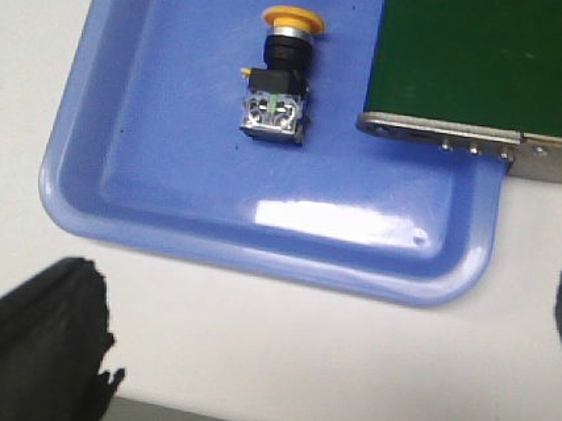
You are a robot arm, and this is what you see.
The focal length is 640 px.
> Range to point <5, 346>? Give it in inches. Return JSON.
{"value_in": 3.1}
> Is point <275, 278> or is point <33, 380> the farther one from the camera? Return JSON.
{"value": "point <275, 278>"}
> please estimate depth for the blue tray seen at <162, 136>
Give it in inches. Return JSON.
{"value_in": 16.1}
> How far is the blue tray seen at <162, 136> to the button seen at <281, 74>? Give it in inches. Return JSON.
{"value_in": 3.5}
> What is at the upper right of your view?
It's a flat, dark green-topped object with a metal edge along its side.
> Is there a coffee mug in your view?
No, I don't see a coffee mug.
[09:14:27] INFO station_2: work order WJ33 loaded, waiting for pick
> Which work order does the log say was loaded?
The log says work order WJ33 was loaded.
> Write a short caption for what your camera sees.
A push button switch and a green-topped metal part rest in a blue tray on a white surface.
